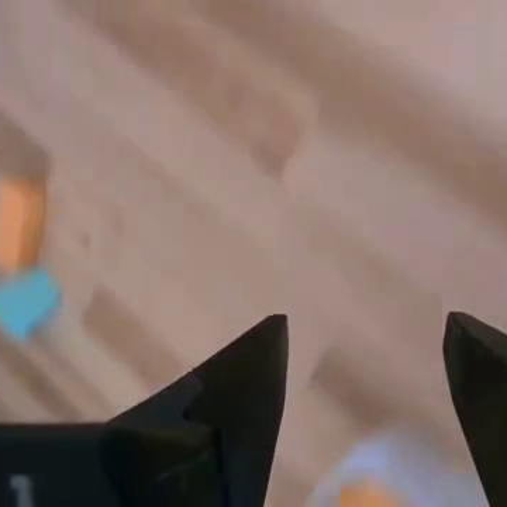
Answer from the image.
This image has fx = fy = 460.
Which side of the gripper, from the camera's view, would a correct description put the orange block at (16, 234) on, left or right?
left

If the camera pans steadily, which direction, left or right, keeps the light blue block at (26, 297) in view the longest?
left

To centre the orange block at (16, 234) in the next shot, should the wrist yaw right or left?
left

